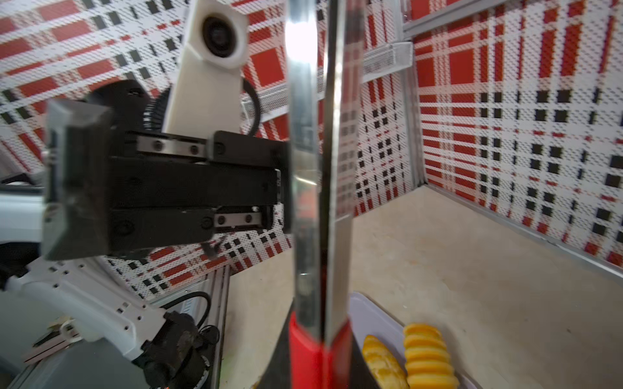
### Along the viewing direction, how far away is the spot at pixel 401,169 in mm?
Around 799 millimetres.

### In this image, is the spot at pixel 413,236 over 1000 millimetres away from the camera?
No.

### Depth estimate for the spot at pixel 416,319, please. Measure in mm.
Around 405 millimetres.

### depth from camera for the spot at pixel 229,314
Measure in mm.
Around 551 millimetres.

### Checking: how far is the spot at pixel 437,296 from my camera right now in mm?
Around 430 millimetres.

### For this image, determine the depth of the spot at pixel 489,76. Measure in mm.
Around 475 millimetres.

